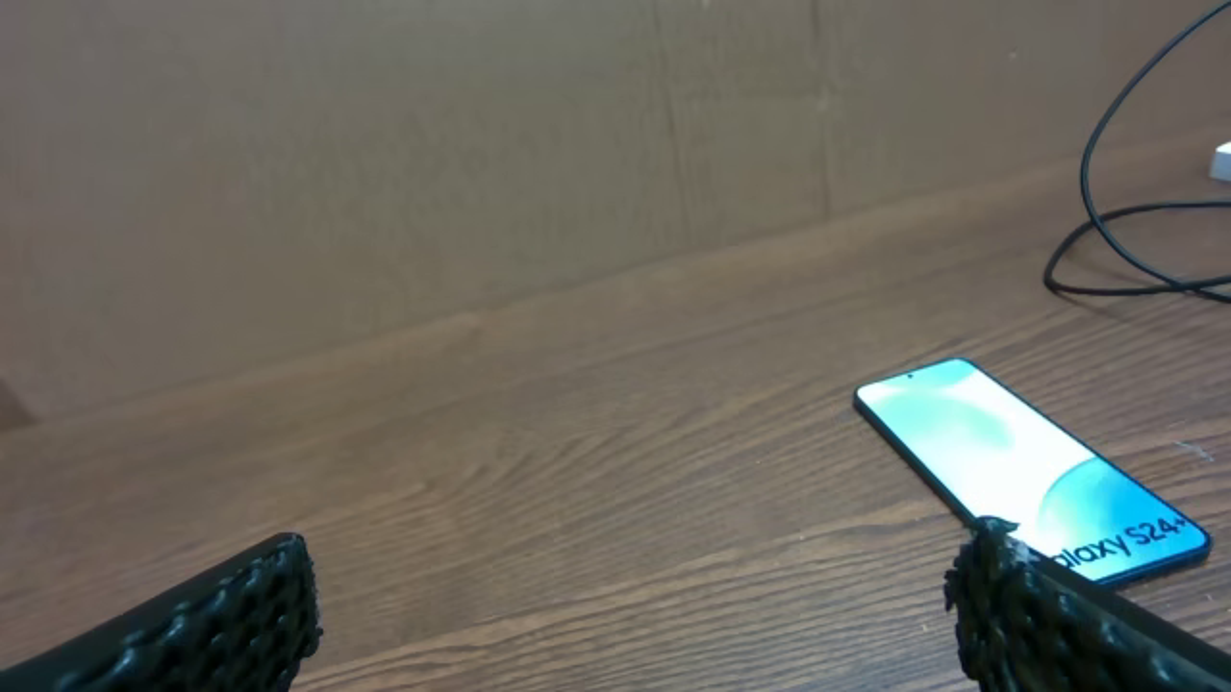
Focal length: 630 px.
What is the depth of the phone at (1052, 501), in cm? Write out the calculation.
Actual size ≈ 15.5 cm
Edge pixels: (883, 380), (1153, 574)
Size in the image = √((1153 − 883)² + (574 − 380)²) = 332 px
Depth = focal length × actual size ÷ size in the image = 630 × 15.5 ÷ 332 = 29.4 cm
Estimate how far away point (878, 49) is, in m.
0.57
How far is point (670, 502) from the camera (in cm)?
33.9
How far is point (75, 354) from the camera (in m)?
0.58
